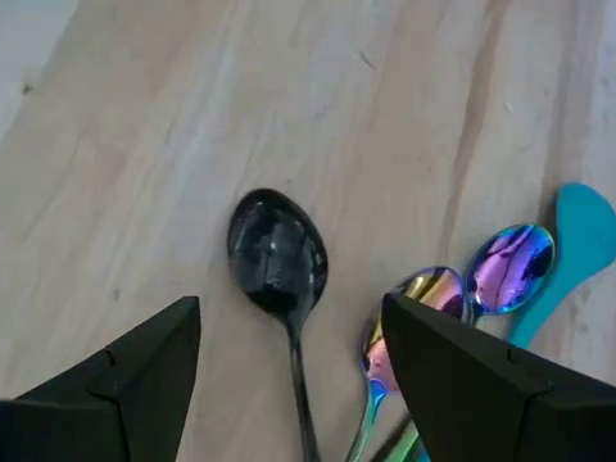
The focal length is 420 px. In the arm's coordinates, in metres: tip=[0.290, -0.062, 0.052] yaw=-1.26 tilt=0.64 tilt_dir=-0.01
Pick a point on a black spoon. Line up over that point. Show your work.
Black spoon: pixel (277, 257)
Going straight down, the gripper lands at: (241, 320)
Error right in the image ≈ 0.011 m
Error up in the image ≈ 0.023 m
Image right, in the arm's axes = (cos(yaw), sin(yaw)) = (cos(-1.26), sin(-1.26)) = (0.306, -0.952)
Image up, in the arm's axes = (-sin(yaw), cos(yaw)) = (0.952, 0.306)
Move = error right × image right + error up × image up = 0.011 × (0.306, -0.952) + 0.023 × (0.952, 0.306) = (0.025, -0.003) m
Goal = tip + move = (0.290, -0.062) + (0.025, -0.003) = (0.315, -0.065) m
Distance to move = √(0.025² + (-0.003)²) = 0.025 m
Lined up already (within 0.02 m)? 0.025 ≥ 0.02, so no
